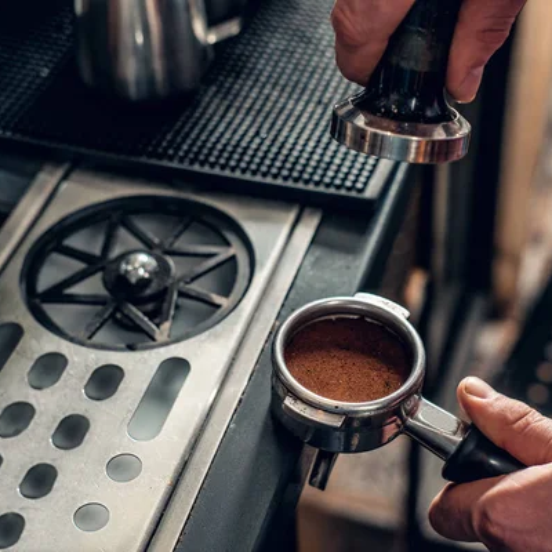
the tamper base located at x=400, y=135 distance from lens: 56.5 centimetres.
straight-line distance the spot at pixel x=167, y=398 to the tamper base located at x=400, y=135: 15.7 centimetres.
the spot at pixel x=167, y=398 depth (from camera): 60.8 centimetres.
distance from camera to the spot at pixel x=149, y=200: 70.3 centimetres.
